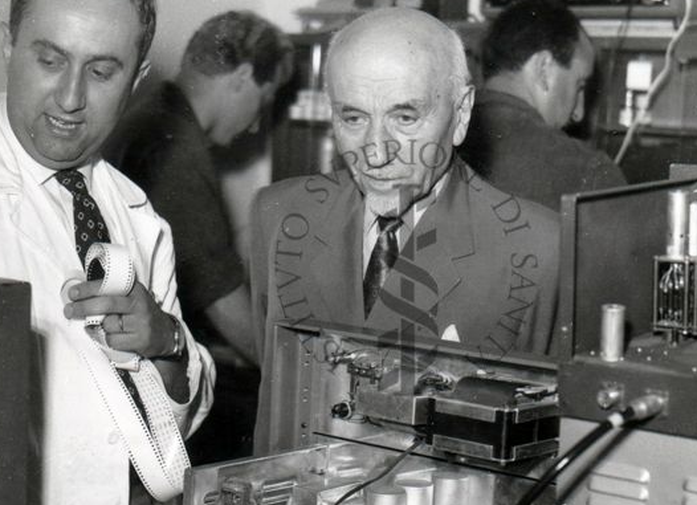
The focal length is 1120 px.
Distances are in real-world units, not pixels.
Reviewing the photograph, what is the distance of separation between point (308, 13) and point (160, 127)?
0.73 m

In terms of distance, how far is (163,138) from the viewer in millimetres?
2879

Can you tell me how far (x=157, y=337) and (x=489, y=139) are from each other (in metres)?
0.98

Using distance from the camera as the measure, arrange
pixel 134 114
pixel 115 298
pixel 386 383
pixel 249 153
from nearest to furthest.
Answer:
pixel 386 383 < pixel 115 298 < pixel 134 114 < pixel 249 153

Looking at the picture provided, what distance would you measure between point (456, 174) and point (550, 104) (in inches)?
35.8

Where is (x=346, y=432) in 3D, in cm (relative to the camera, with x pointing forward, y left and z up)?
(143, 0, -23)

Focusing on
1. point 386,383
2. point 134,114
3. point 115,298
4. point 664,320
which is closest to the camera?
point 664,320

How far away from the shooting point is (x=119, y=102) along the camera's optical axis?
1823 mm

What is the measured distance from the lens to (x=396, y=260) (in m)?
1.67

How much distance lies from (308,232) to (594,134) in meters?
1.43

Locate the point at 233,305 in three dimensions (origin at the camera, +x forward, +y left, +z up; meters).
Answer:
(2.81, 0.28, -0.13)

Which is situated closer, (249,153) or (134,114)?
(134,114)

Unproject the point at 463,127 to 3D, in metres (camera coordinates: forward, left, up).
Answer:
(1.82, -0.19, 0.20)

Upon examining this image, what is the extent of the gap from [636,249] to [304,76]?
2.41 meters

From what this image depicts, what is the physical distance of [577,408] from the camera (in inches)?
41.0

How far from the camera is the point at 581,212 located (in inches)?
41.8

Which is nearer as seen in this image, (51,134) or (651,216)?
(651,216)

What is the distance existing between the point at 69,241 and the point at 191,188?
1.04 m

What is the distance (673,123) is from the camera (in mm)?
2861

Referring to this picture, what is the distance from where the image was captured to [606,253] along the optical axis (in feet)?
3.62

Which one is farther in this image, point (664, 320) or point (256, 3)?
point (256, 3)

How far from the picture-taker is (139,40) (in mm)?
1833

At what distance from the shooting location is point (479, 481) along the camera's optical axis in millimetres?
1322
